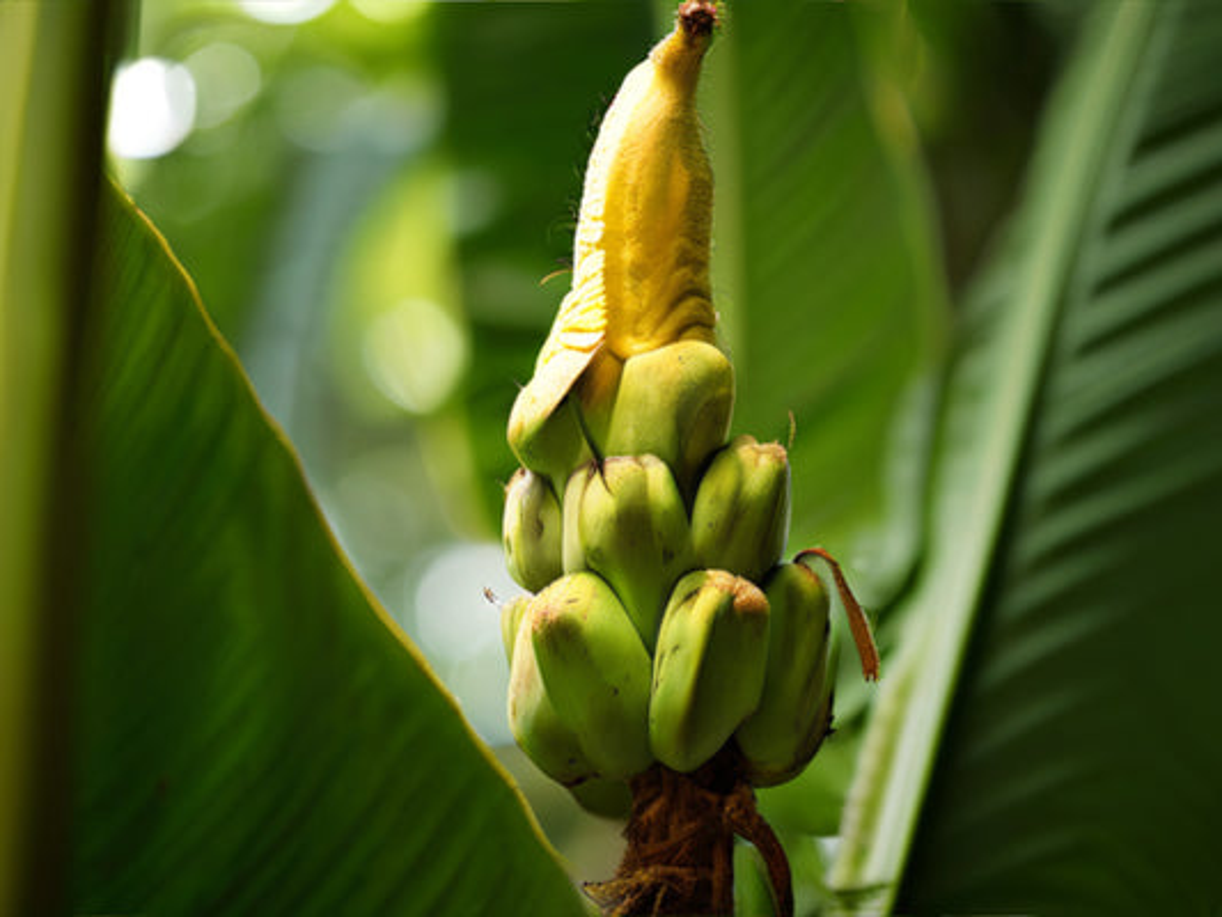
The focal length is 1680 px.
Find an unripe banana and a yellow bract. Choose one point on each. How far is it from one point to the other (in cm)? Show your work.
Unripe banana: at (792, 679), depth ≈ 57.2 cm
Yellow bract: at (638, 230), depth ≈ 57.8 cm
Difference across the image ≈ 16.2 cm
Depth difference = 57.8 - 57.2 = 0.6 cm
Straight-line distance = √(difference across the image² + depth difference²) = √(16.2² + 0.6²) = 16.2 cm
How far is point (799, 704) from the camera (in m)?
0.571
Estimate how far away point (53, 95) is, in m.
0.530
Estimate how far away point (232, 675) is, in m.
0.591
